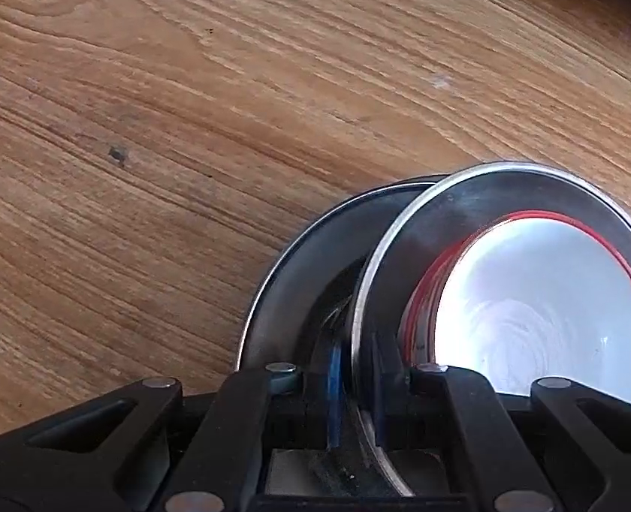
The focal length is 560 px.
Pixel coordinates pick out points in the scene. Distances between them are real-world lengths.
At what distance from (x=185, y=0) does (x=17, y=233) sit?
142mm

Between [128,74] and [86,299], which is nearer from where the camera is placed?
[86,299]

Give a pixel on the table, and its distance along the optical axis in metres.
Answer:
(129,52), 0.241 metres

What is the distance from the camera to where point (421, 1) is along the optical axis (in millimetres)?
288

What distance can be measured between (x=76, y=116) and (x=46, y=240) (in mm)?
58

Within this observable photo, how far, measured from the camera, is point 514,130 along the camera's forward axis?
0.269 meters

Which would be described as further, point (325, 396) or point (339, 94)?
point (339, 94)

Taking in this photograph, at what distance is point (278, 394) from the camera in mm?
108

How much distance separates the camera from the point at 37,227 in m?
0.206

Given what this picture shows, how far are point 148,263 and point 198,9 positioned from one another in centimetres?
13.4

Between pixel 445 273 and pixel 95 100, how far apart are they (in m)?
0.172

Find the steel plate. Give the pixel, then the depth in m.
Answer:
(415, 240), 0.158 m

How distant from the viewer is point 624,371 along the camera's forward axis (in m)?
0.159

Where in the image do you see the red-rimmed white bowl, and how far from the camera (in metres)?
(542, 315), 0.159 metres

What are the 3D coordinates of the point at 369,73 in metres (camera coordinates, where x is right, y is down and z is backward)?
(0.026, -0.088, -0.262)

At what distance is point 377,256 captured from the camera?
151mm

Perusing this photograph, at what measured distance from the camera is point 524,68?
285 millimetres

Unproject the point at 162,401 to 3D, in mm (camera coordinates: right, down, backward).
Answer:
(-26, 25, -92)

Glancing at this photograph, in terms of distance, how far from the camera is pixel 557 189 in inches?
6.66

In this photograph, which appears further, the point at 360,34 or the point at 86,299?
the point at 360,34
